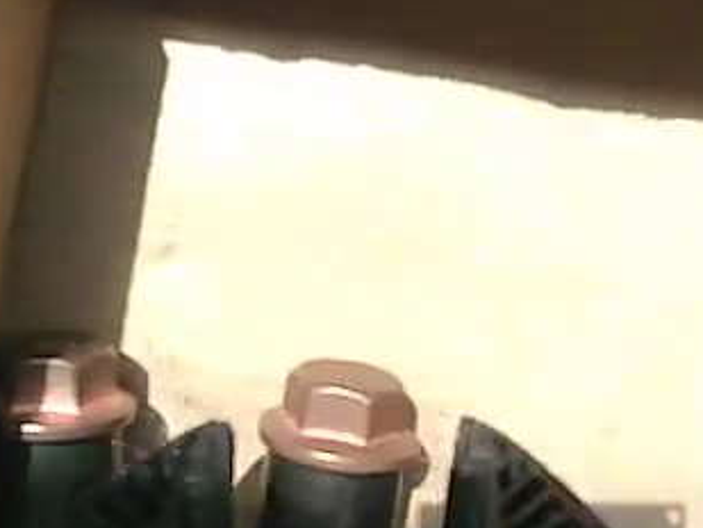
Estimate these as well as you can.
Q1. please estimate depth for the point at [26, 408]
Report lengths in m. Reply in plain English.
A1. The camera is separated from the point at [26, 408] by 0.121 meters.

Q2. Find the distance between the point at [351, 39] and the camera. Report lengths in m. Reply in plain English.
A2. The camera sees the point at [351, 39] at a depth of 0.136 meters.

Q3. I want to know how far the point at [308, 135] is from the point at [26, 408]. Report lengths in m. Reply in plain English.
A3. Between the point at [308, 135] and the point at [26, 408], the distance is 0.050 meters.

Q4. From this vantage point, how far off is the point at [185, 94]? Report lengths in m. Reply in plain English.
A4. Measured from the camera, the point at [185, 94] is 0.136 meters away.

